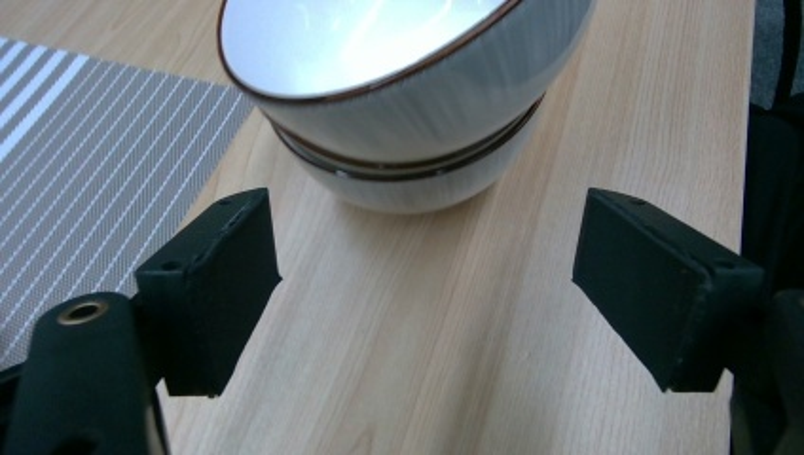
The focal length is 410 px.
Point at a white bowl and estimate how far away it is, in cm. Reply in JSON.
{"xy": [480, 67], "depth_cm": 10.7}
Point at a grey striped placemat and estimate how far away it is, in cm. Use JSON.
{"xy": [118, 129], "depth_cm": 25.4}
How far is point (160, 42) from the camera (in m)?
0.285
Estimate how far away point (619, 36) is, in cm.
23.2
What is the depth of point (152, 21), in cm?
29.5
